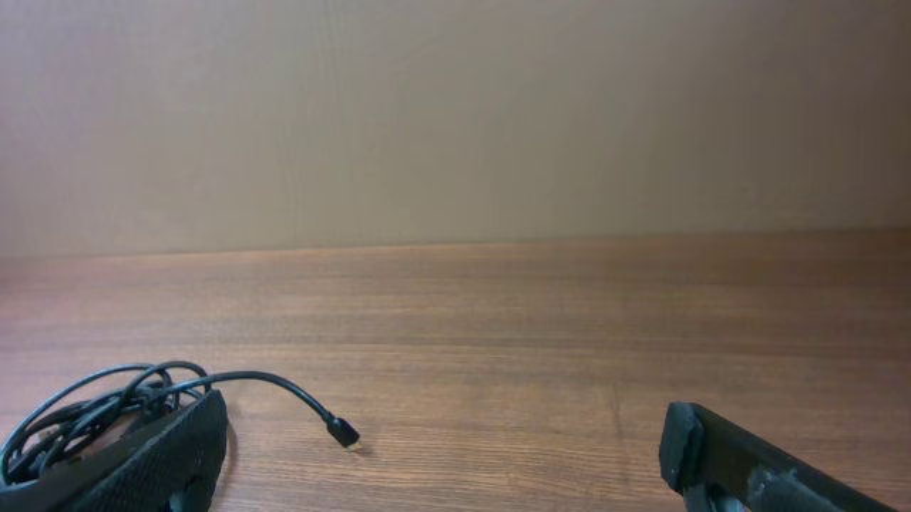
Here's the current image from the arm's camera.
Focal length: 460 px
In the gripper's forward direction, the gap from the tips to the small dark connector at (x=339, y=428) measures 169 millimeters.
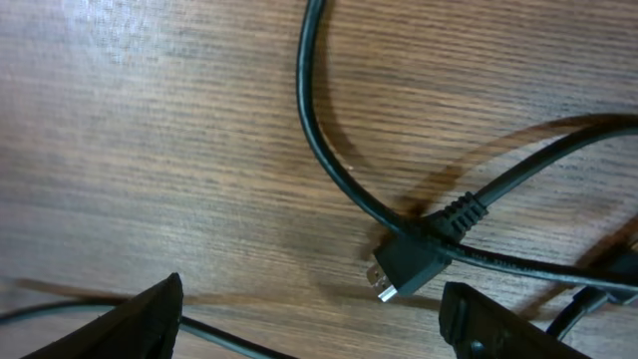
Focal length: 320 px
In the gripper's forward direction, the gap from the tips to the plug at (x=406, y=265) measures 22 millimeters.
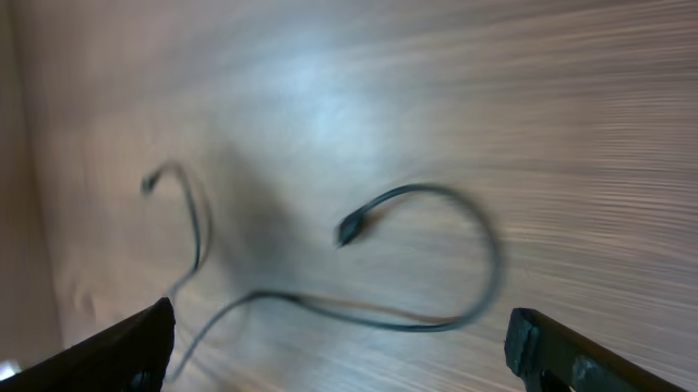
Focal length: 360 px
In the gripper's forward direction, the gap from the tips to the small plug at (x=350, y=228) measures 215 millimeters.
